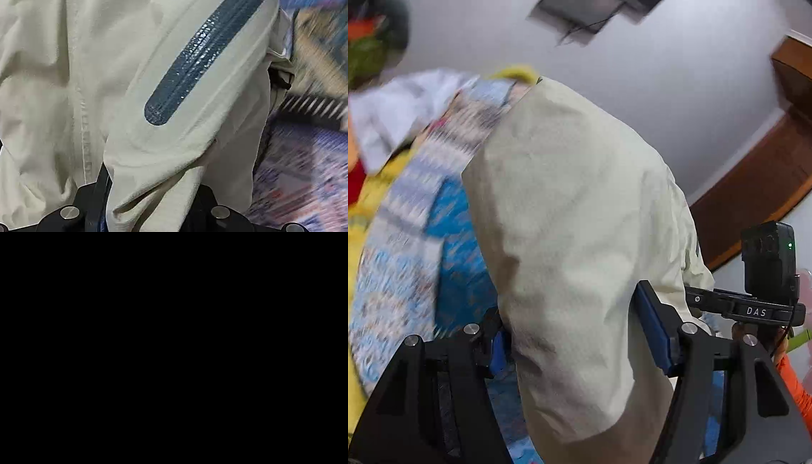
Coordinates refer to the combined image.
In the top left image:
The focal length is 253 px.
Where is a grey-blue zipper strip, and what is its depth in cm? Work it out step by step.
Position in the image: (206, 49)
Opposite edges: (195, 33), (220, 54)
Size in the image = √((220 − 195)² + (54 − 33)²) = 33 px
Actual size ≈ 1.2 cm
Depth = focal length × actual size ÷ size in the image = 253 × 1.2 ÷ 33 = 9.2 cm
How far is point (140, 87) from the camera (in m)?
0.097
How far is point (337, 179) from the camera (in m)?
0.174
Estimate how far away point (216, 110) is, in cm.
8.5
